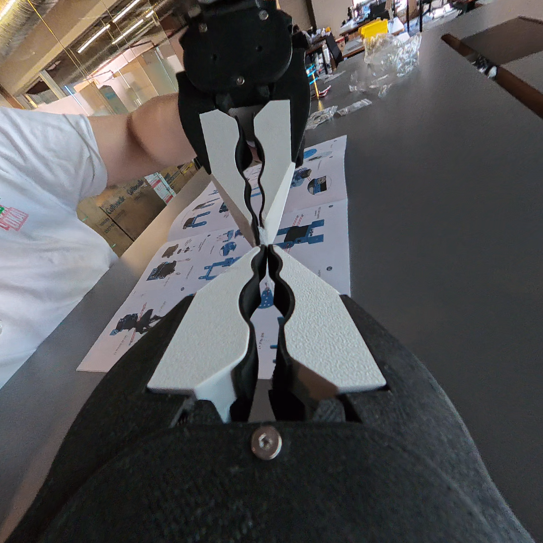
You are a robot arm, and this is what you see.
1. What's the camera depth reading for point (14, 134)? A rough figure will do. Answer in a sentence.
That's 13 inches.
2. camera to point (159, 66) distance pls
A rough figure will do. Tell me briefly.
130 inches.
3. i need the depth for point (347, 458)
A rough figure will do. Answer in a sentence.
The camera is 2 inches from point (347, 458).
